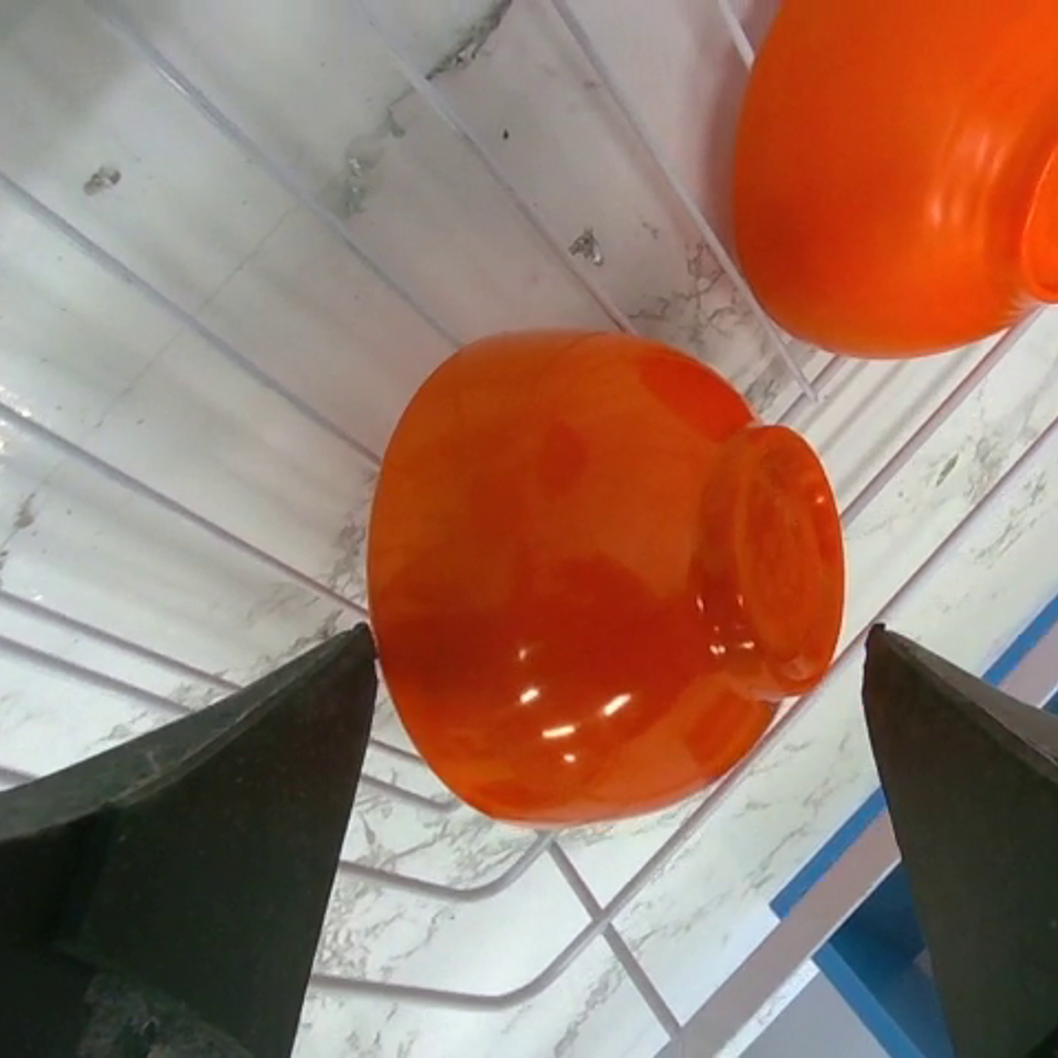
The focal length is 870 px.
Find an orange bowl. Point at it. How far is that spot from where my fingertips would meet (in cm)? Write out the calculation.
Where the fingertips would meet: at (615, 652), depth ≈ 14.9 cm
Orange bowl: at (609, 578), depth ≈ 12.6 cm
Forward = object depth - fingertip depth = 12.6 - 14.9 = -2.3 cm
Right of the fingertips ≈ -0.1 cm
Down from the fingertips ≈ -1.4 cm
Straight-line distance = √(forward² + right² + down²) = √((-2.3)² + (-0.1)² + (-1.4)²) = 2.7 cm
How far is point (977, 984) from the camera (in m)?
0.102
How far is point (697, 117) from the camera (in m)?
0.210
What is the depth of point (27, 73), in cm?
14.3
